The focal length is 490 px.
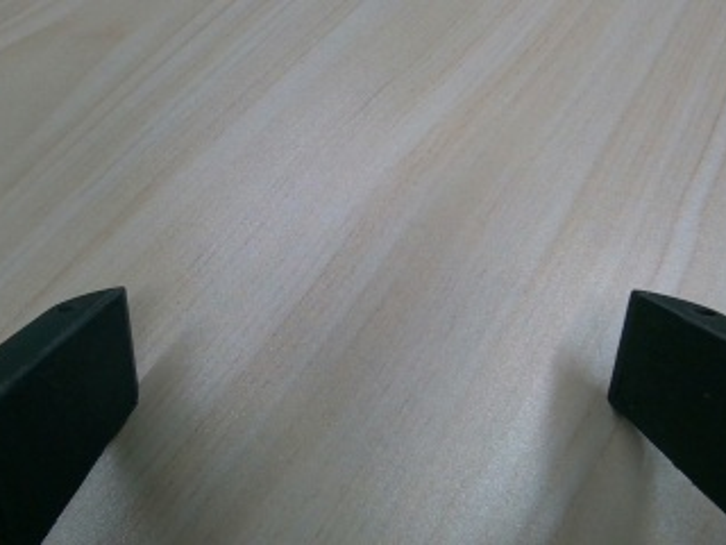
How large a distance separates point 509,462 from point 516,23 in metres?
0.12

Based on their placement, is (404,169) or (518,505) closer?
(518,505)

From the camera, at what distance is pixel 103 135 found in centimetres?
12.2

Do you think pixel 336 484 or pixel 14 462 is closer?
pixel 14 462

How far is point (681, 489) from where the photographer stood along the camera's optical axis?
93 mm

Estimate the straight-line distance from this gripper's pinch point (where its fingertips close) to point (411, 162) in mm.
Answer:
38

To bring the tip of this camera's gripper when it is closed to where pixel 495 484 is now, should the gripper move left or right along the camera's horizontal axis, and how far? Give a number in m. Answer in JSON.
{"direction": "right", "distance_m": 0.022}

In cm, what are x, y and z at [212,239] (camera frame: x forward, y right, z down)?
(11.0, -3.4, -0.7)

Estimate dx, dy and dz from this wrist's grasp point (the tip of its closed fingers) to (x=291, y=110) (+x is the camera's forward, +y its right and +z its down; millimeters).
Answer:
(15, -21, -50)

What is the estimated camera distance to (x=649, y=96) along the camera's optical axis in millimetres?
139

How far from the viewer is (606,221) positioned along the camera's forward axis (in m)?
0.12

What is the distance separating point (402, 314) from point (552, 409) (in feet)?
0.11

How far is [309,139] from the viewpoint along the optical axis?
125 mm

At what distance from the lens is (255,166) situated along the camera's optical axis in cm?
12.0

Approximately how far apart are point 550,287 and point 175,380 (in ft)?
0.27

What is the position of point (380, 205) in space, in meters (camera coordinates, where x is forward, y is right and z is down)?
(0.117, 0.004, -0.016)

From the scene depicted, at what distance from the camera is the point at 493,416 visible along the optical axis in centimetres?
9.7

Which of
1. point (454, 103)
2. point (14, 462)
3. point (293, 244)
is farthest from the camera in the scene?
point (454, 103)

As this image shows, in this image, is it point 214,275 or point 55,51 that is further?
point 55,51

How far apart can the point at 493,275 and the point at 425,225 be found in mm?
19

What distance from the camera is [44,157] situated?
11.8 cm

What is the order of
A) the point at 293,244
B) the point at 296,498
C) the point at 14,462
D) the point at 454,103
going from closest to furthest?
the point at 14,462 → the point at 296,498 → the point at 293,244 → the point at 454,103

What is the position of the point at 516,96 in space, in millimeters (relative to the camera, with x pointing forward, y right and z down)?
(136, 41, -48)

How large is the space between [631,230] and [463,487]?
2.80 inches

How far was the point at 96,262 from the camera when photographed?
106 millimetres

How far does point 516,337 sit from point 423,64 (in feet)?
0.27

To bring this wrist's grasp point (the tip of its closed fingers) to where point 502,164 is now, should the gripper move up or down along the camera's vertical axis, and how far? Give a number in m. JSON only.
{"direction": "up", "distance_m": 0.034}
